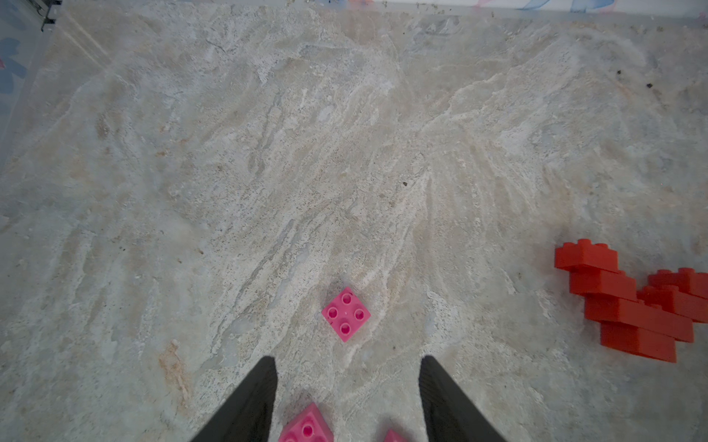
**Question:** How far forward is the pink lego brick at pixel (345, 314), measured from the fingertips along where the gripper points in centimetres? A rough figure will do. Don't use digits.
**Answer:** ten centimetres

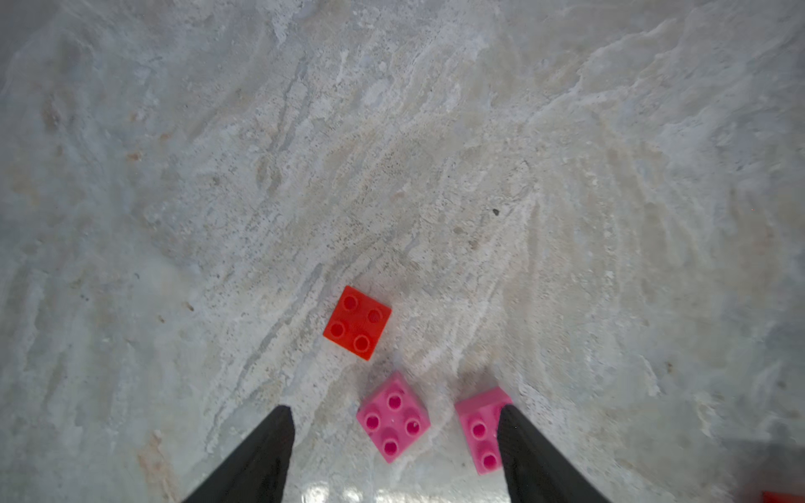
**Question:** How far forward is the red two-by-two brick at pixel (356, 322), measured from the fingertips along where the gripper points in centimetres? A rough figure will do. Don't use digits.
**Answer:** seven centimetres

